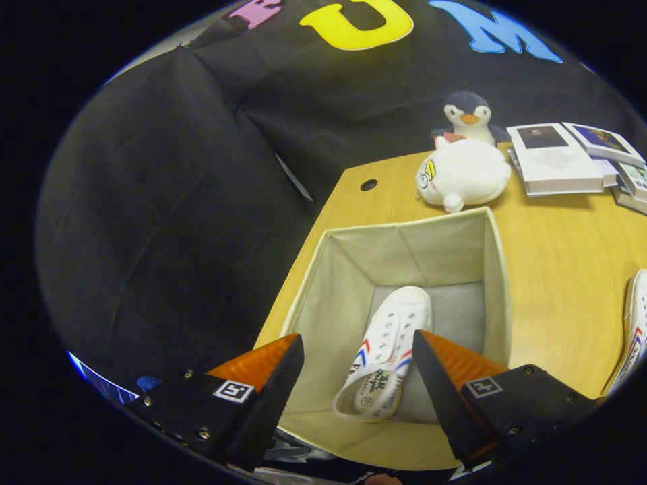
Query: Need the camera-distance difference: the penguin toy at pixel (468, 116) minus the spot at pixel (332, 377). (in millimetres)
Result: roughly 69 millimetres
